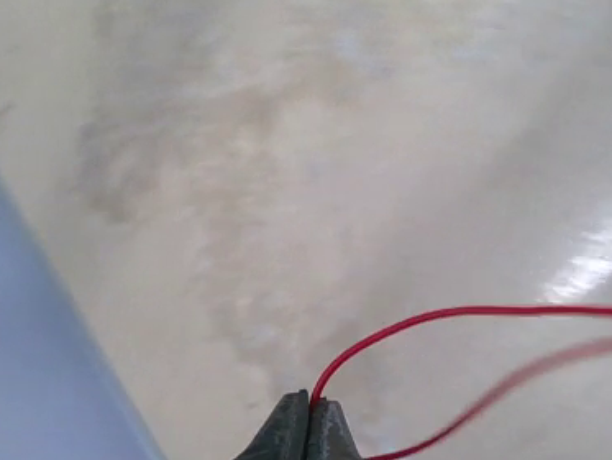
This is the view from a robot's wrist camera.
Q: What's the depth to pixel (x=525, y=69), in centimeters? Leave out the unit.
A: 23.5
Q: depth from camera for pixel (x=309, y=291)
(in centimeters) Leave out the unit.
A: 31.0
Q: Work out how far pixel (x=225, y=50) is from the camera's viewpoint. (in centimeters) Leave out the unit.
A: 33.5
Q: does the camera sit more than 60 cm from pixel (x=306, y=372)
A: nope
